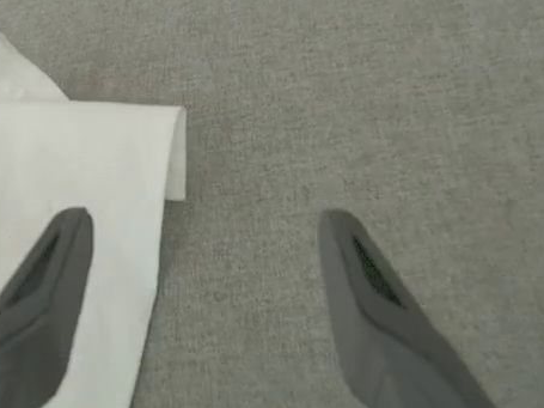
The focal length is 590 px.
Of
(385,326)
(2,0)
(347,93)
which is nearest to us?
(385,326)

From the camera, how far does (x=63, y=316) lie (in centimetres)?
8.8

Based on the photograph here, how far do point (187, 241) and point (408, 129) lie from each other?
0.286 feet

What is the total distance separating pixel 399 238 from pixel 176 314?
0.250 feet

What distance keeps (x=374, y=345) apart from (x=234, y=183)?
133 millimetres

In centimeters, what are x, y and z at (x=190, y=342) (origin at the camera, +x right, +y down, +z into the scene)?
(-2.6, 4.4, 19.0)

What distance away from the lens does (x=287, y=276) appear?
195mm

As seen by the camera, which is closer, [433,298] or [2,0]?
[433,298]

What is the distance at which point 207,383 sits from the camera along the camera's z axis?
0.184m

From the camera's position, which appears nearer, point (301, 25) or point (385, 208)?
point (385, 208)

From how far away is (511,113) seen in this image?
0.211 meters

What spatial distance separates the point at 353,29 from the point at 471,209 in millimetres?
87

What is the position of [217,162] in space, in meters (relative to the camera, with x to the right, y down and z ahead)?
(-0.020, -0.015, 0.217)

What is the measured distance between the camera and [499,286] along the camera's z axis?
0.186 m

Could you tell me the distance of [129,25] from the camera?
257 mm

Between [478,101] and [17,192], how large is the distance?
167 mm

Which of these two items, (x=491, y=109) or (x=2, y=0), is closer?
(x=491, y=109)

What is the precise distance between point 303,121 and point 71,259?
0.140 m

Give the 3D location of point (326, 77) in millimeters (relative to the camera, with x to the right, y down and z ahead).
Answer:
(21, -49, 227)

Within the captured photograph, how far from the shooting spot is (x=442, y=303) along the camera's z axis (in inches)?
7.31

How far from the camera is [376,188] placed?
0.204m

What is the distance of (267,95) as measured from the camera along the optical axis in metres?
0.227

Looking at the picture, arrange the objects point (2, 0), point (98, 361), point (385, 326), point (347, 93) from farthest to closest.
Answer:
point (2, 0), point (347, 93), point (98, 361), point (385, 326)
